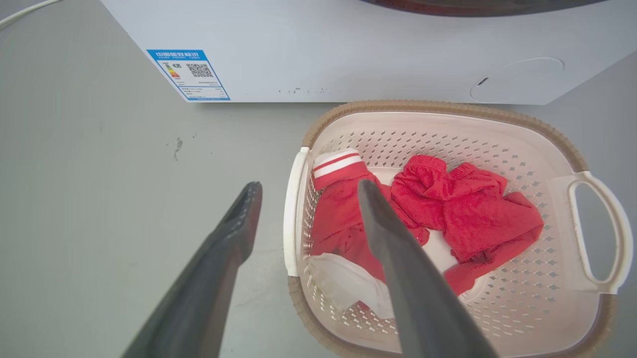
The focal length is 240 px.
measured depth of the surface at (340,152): 0.30 m.
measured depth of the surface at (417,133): 0.30 m.
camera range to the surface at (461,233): 0.31 m.
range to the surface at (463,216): 0.31 m.
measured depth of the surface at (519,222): 0.29 m.
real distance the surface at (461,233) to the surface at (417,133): 0.14 m.
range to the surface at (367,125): 0.29 m.
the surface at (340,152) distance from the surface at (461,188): 0.17 m.
